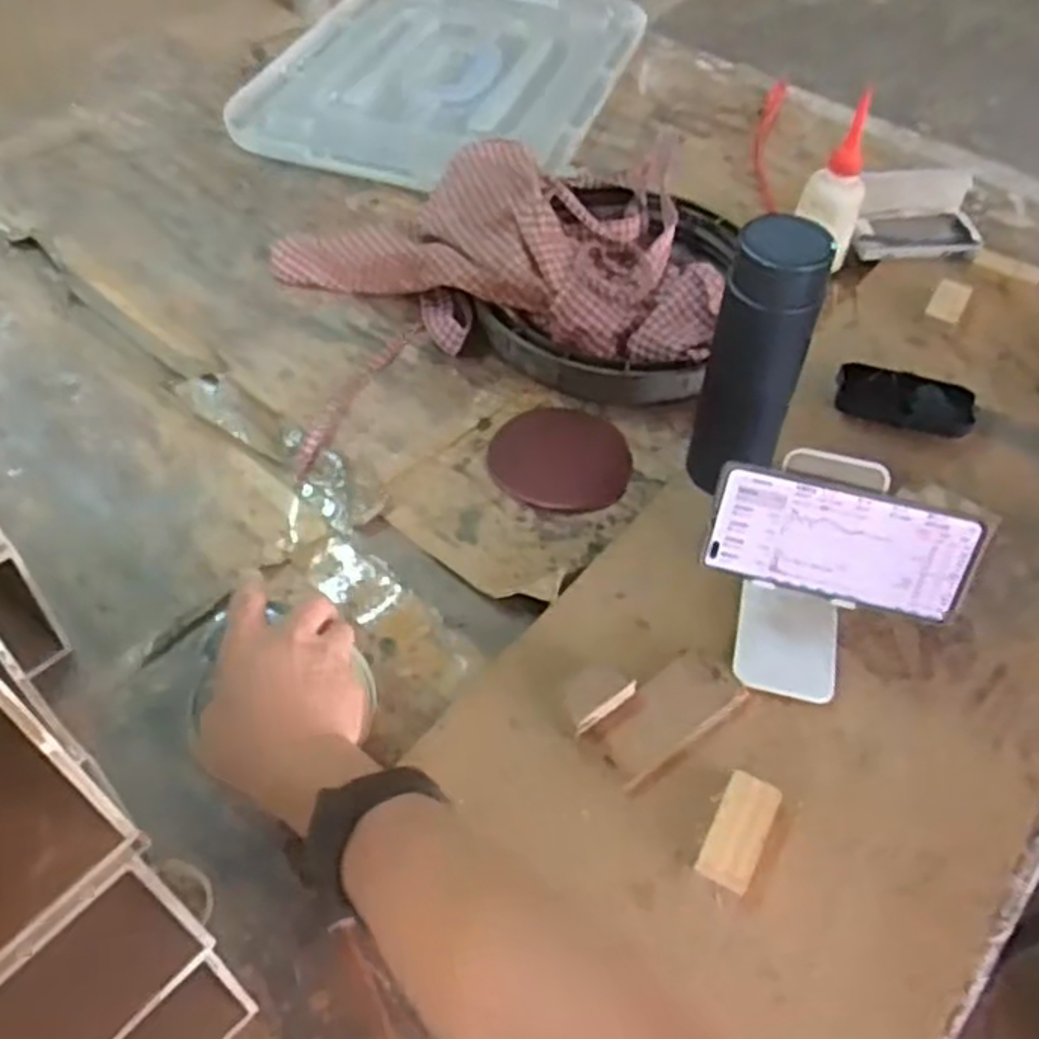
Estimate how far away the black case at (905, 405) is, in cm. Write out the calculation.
Opposite edges: (837, 386), (975, 415)
True span across the view ≈ 11.7 cm
Apparent span = √((975 − 837)² + (415 − 386)²) = 141 px
Focal length ≈ 910 px
Distance from the camera = focal length × true span / apparent span = 910 × 11.7 / 141 = 75.5 cm
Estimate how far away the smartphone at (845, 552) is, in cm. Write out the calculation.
Opposite edges: (714, 509), (972, 573)
True span across the view ≈ 16.9 cm
Apparent span = √((972 − 714)² + (573 − 509)²) = 266 px
Distance from the camera = focal length × true span / apparent span = 910 × 16.9 / 266 = 57.8 cm
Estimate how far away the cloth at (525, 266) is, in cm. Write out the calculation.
Opposite edges: (270, 252), (724, 275)
True span across the view ≈ 40.5 cm
Apparent span = √((724 − 270)² + (275 − 252)²) = 455 px
Distance from the camera = focal length × true span / apparent span = 910 × 40.5 / 455 = 81.0 cm
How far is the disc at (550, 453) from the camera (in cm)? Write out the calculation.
Opposite edges: (486, 460), (632, 460)
True span across the view ≈ 11.8 cm
Apparent span = 632 − 486 = 146 px
Distance from the camera = focal length × true span / apparent span = 910 × 11.8 / 146 = 73.5 cm
